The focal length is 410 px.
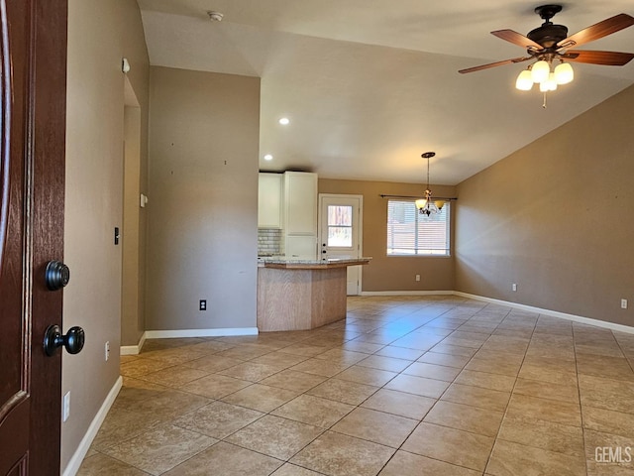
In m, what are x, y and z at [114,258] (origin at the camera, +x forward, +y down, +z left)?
(2.82, 0.14, 1.39)

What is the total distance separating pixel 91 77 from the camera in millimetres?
2170

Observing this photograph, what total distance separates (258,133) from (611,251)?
489cm

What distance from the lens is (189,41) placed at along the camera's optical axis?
408 cm

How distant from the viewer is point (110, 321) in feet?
8.90

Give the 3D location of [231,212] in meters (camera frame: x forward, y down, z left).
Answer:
(4.64, -0.29, 0.97)

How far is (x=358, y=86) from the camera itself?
200 inches

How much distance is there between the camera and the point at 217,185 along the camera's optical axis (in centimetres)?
460

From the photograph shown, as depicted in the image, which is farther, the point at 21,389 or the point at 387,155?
the point at 387,155

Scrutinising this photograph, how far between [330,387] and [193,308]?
6.94 ft

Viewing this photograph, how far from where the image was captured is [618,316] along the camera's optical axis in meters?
5.41

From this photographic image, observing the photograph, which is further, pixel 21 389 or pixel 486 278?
pixel 486 278

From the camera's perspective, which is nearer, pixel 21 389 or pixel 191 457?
pixel 21 389

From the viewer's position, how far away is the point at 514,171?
284 inches

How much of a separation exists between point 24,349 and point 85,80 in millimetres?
1798

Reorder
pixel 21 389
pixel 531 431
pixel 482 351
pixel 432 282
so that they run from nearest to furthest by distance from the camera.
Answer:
pixel 21 389 < pixel 531 431 < pixel 482 351 < pixel 432 282

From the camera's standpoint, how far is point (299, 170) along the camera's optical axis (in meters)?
7.66

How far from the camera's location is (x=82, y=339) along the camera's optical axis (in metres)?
0.87

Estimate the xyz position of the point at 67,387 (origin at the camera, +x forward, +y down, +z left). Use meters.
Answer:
(1.86, 0.68, 1.13)

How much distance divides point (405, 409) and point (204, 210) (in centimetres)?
298

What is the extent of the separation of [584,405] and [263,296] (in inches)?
129

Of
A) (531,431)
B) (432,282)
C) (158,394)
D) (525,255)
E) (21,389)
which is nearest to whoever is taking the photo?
(21,389)

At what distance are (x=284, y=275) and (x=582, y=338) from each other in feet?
12.0
